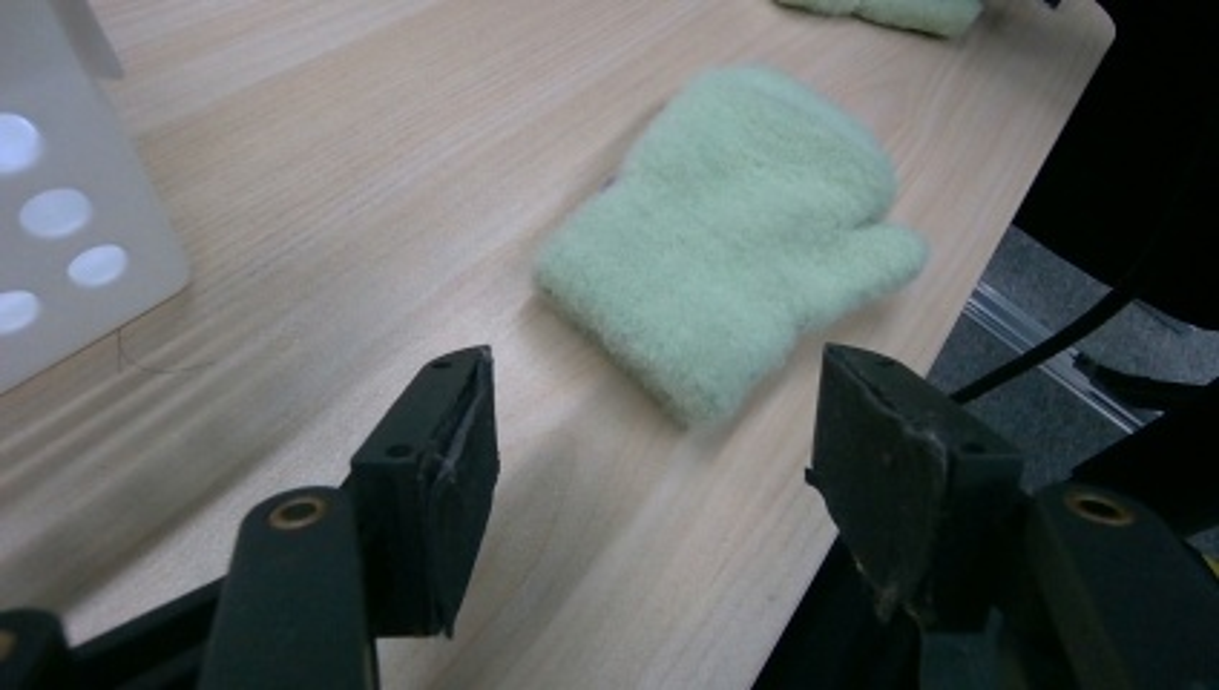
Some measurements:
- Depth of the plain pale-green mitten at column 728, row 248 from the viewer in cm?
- About 15.2 cm.
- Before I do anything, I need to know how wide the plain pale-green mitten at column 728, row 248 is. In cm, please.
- About 6.5 cm.
